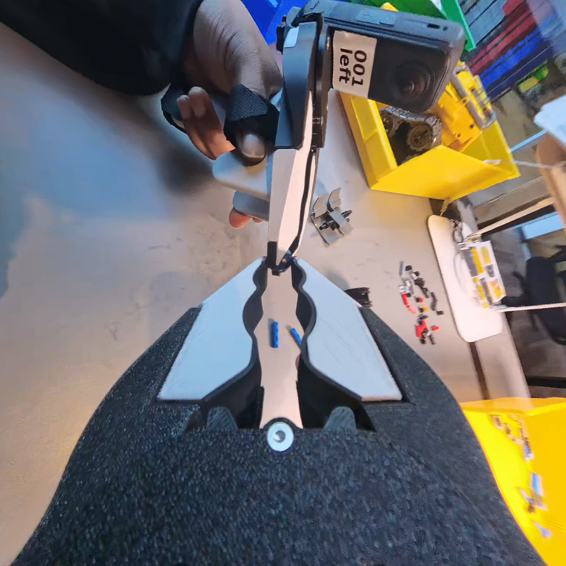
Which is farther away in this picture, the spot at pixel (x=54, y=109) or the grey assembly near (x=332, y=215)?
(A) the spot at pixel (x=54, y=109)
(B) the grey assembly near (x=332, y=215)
(B) the grey assembly near (x=332, y=215)
